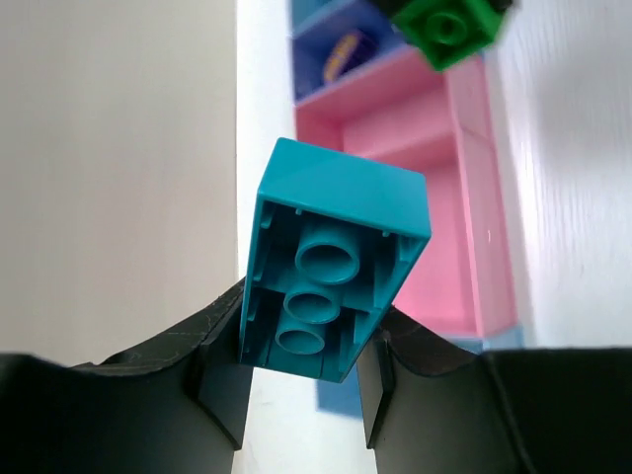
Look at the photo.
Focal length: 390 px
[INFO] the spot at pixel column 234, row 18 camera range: 59.3 cm
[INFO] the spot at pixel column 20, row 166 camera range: 38.3 cm
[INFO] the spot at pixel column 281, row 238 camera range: 9.5 cm
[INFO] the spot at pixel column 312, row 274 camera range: 8.6 cm
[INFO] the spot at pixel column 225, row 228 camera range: 56.6 cm
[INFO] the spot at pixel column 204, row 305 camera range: 53.6 cm
